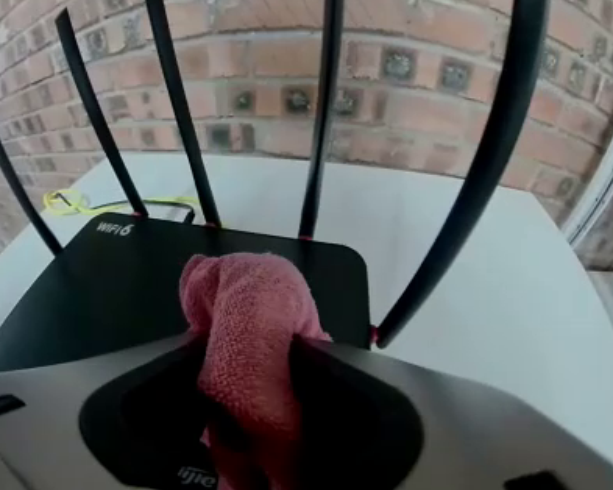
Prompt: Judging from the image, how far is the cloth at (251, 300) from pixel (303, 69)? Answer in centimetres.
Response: 30.4

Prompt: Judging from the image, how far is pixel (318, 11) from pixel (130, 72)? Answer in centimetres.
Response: 30.6

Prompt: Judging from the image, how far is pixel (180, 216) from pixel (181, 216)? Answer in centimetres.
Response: 0.2

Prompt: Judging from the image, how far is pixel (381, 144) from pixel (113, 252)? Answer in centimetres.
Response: 36.4

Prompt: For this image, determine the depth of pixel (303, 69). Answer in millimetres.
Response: 262

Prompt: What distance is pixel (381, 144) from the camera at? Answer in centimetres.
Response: 33.5

